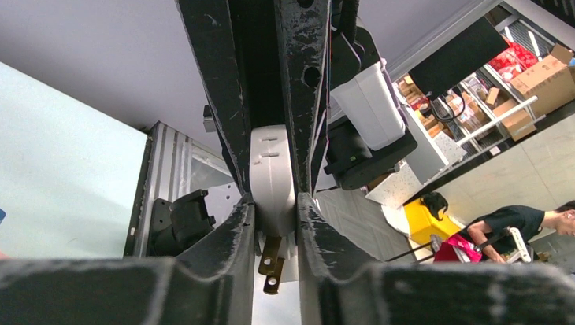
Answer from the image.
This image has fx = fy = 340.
[request] Camera-to-point x=494, y=250 range?
[reply] 7 feet from the camera.
[request] Need depth of point x=480, y=132 from the camera.
[reply] About 12 feet.
[request] From where the camera stands, is point x=402, y=181 or the white plug @ x=272, y=172 closer?
[reply] The nearer one is the white plug @ x=272, y=172.
[request] Say whether point x=390, y=43 is located less than 1.6 feet from the camera that shot this. Reply YES or NO.
[reply] NO
[request] Find the depth of point x=569, y=219.
[reply] 7 feet or so.
[request] Could you tell me how far apart the white plug @ x=272, y=172 and point x=494, y=250 really are?
[reply] roughly 8 feet
